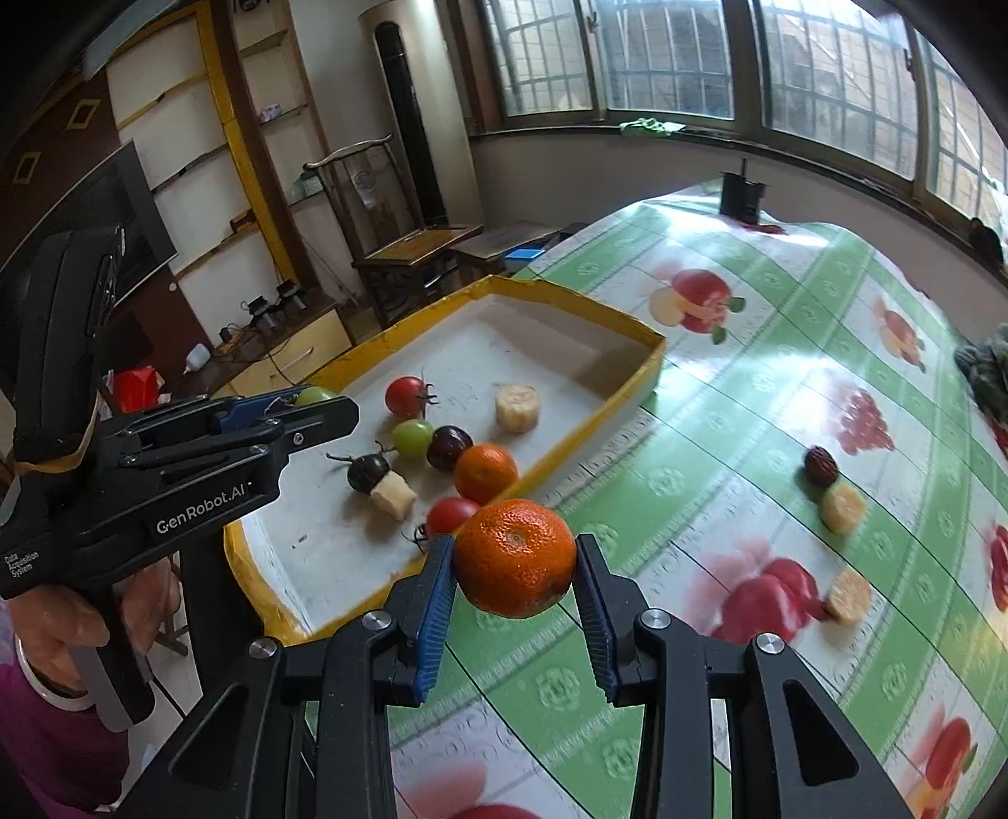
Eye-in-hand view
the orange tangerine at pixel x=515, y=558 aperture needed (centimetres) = 3.4
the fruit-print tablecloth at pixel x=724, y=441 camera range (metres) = 0.229
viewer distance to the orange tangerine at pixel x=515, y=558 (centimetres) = 10.0
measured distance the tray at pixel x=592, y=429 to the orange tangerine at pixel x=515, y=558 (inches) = 4.9
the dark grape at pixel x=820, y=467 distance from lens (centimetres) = 18.5
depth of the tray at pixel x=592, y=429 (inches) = 8.3
